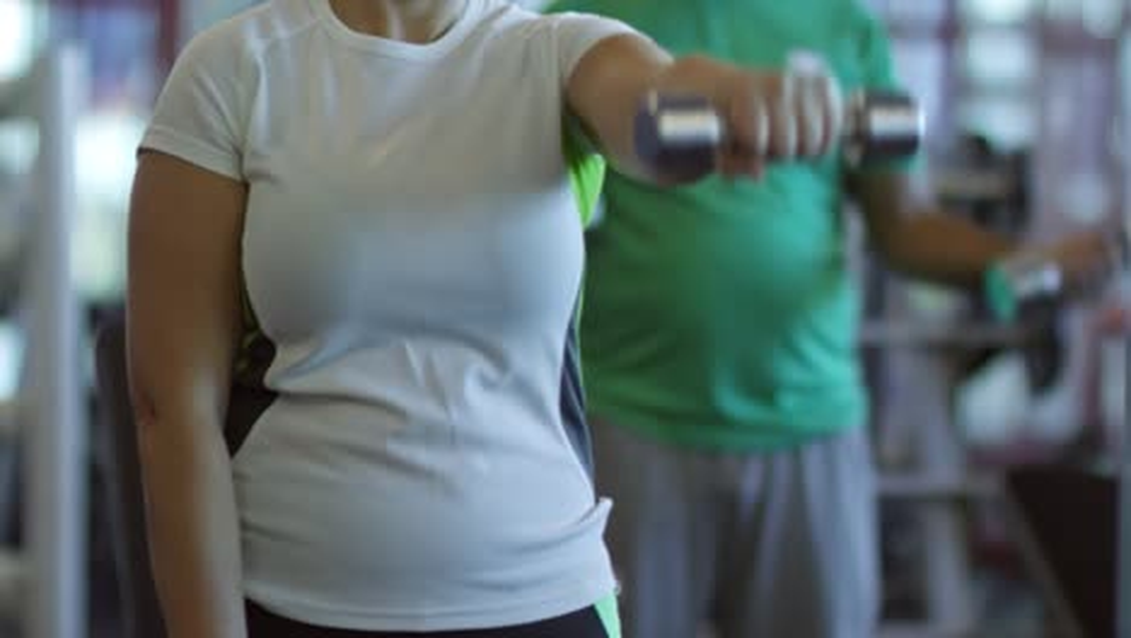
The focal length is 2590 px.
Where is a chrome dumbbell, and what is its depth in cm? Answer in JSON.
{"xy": [706, 129], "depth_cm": 160.4}
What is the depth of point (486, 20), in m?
1.948
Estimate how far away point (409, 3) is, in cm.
193.0
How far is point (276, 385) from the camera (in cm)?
190.8
